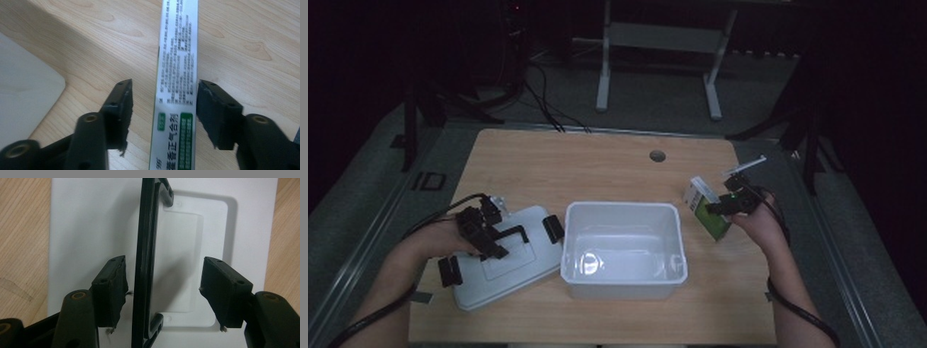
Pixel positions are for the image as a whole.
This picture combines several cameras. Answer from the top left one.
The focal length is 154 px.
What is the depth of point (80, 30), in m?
0.215
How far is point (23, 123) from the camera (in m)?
0.161
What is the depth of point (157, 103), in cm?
9.8
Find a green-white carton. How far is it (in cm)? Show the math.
Location: (177, 82)
Endpoints: (156, 84), (198, 85)
Apparent span = √((198 - 156)² + (85 - 84)²) = 42 px
Actual span ≈ 2.6 cm
Distance = focal length × actual span / apparent span = 154 × 2.6 / 42 = 9.5 cm
